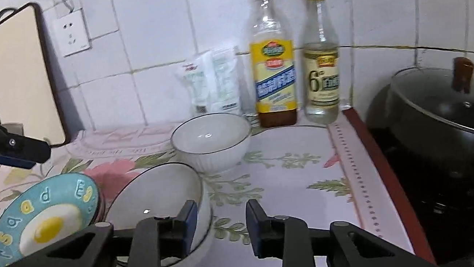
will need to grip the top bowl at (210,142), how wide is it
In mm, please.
I'd say 113 mm.
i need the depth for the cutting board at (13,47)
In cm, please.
49.5 cm from the camera.
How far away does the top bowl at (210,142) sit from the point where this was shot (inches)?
About 17.2 in.
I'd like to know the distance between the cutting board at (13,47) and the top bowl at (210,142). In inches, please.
~22.0 in
